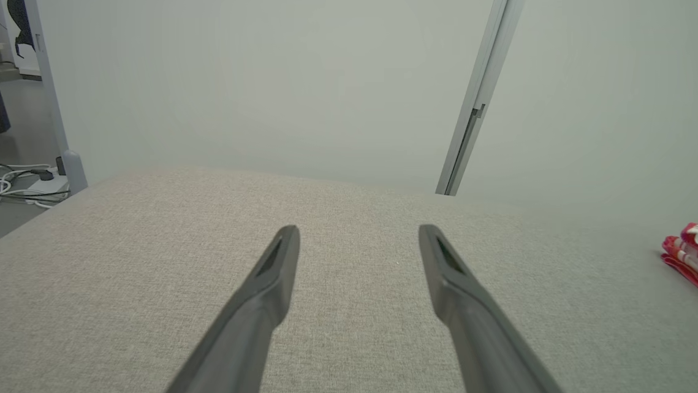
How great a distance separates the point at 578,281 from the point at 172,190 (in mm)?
520

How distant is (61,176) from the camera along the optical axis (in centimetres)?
112.7

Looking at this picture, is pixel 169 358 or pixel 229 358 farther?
pixel 169 358

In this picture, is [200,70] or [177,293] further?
[200,70]

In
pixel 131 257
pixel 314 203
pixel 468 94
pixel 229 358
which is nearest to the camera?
pixel 229 358

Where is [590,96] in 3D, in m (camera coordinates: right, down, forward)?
(0.628, -0.262, 0.749)

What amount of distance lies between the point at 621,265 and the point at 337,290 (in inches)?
15.56

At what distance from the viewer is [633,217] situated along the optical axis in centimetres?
88.3

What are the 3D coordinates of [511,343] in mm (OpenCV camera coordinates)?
(34, 31, 60)

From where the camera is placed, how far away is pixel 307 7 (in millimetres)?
675

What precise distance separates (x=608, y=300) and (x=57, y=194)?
1472 millimetres

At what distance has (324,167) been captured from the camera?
32.75 inches

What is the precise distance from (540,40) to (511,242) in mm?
585

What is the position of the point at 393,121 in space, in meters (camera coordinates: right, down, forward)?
(0.114, -0.194, 0.781)

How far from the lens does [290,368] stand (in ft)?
0.660

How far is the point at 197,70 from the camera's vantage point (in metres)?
0.726

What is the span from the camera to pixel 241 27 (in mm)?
690

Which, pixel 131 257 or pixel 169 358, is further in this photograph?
pixel 131 257

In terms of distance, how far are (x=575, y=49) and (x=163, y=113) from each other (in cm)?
102.0

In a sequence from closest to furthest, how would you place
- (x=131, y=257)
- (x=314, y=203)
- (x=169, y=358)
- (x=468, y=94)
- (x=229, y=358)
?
(x=229, y=358)
(x=169, y=358)
(x=131, y=257)
(x=314, y=203)
(x=468, y=94)

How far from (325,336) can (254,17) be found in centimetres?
70.3

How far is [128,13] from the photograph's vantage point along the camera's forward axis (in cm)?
67.0

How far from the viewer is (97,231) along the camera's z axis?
312 mm
